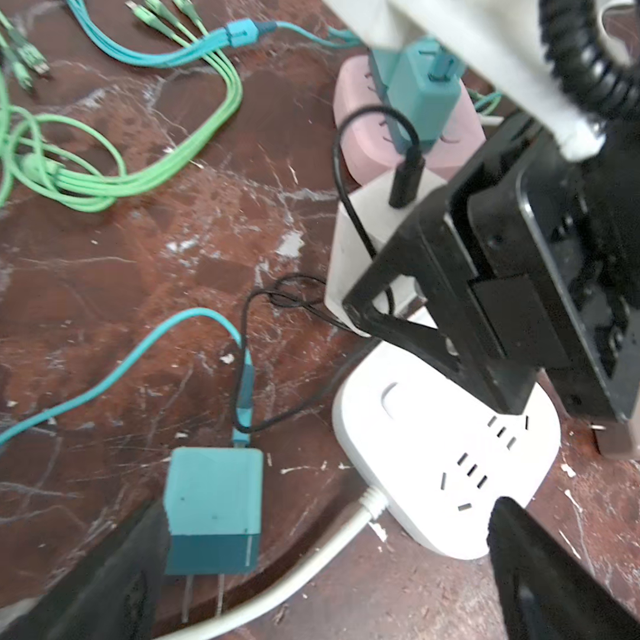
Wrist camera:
<question>right or left: where does the white charger have to go to get to the teal plug?</question>
<answer>Left</answer>
<question>With respect to the image's vertical axis, is the white charger displaced down or up from the teal plug?</question>
<answer>Up</answer>
